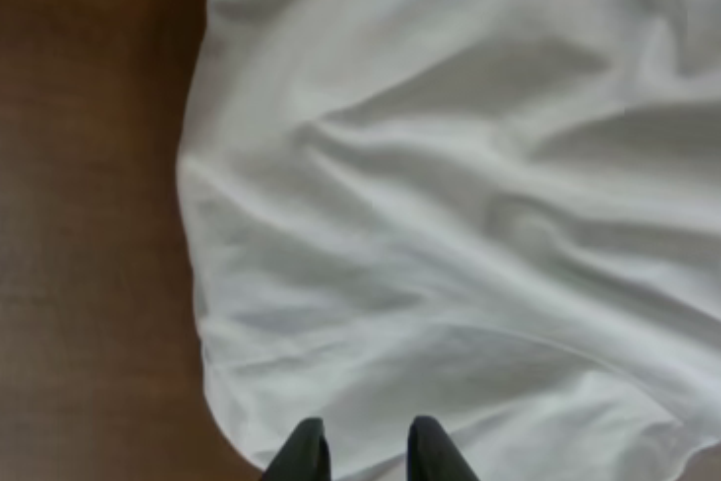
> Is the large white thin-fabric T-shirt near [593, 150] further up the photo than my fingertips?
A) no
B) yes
B) yes
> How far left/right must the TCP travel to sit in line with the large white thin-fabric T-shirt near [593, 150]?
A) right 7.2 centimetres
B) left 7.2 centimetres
A) right 7.2 centimetres
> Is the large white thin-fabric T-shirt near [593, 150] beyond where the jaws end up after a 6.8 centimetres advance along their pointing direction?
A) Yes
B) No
A) Yes
